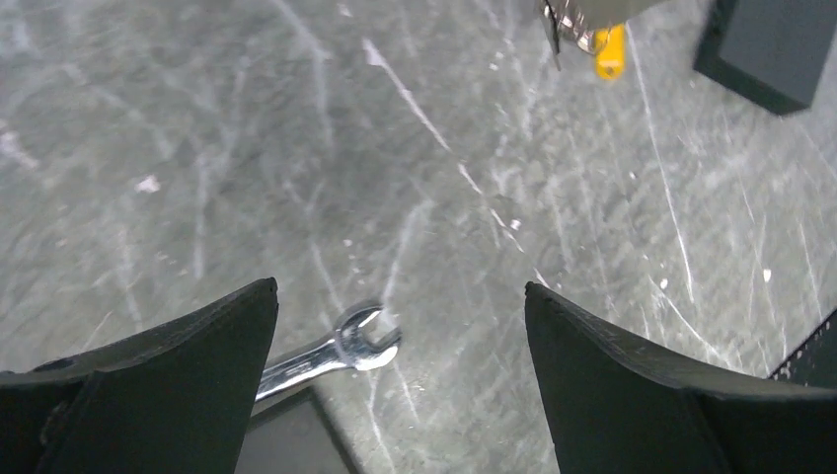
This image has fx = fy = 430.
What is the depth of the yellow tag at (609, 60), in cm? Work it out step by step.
Physical size ≈ 3.9 cm
Opposite edges: (609, 30), (609, 79)
Apparent size = 79 − 30 = 49 px
Depth = focal length × physical size / apparent size = 430 × 3.9 / 49 = 34.2 cm
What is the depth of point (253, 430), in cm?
26.9
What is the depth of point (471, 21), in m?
0.323
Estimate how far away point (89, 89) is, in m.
0.273
